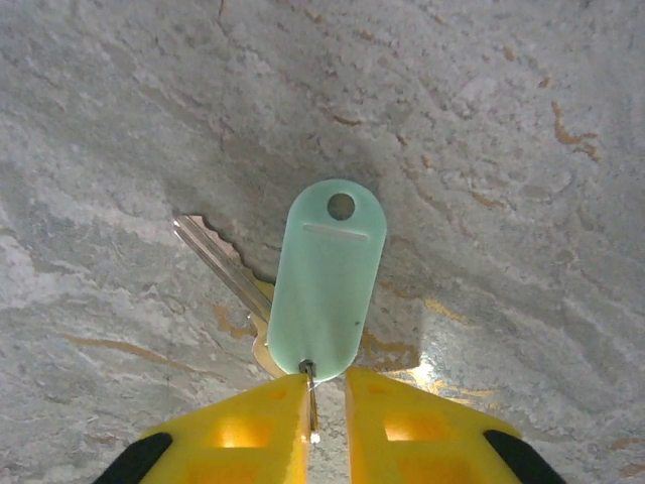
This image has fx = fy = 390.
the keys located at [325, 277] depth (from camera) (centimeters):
8.8
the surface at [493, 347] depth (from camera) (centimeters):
9.7
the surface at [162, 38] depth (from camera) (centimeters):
7.9
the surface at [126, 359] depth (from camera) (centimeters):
10.2
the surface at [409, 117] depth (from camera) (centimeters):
8.2
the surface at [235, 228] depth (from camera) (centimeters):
9.1
